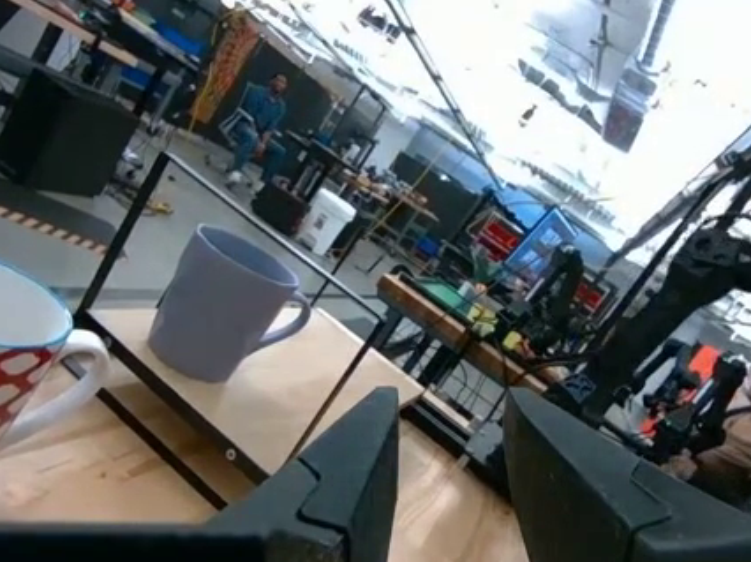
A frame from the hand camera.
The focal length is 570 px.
[request] In the camera view, does sliding the white handle at (83,344) toward the lavender-blue mug at (233,284) mean moving it right or left?
[reply] right
[request] If a perception system reported the lavender-blue mug at (233,284)'s side relative to the gripper in the camera view with left and right swapped by a bug, which side would it report, right or left?
[reply] right
